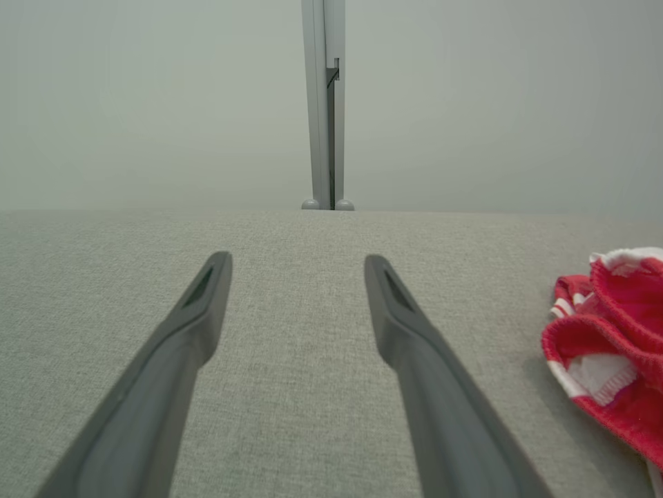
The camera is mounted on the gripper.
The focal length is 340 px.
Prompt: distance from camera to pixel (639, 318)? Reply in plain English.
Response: Pixel (639, 318) sits about 0.18 meters away.

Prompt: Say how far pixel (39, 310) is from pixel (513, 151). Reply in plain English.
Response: It comes to 0.71 meters.

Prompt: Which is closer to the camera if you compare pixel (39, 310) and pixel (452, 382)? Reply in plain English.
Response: I'd say pixel (452, 382).

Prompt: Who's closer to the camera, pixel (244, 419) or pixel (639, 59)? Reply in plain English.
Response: Pixel (244, 419), by the look of it.

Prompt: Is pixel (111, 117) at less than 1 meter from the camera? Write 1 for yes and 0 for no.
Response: 1

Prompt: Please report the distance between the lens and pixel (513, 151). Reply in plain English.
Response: Pixel (513, 151) sits about 0.63 meters away.

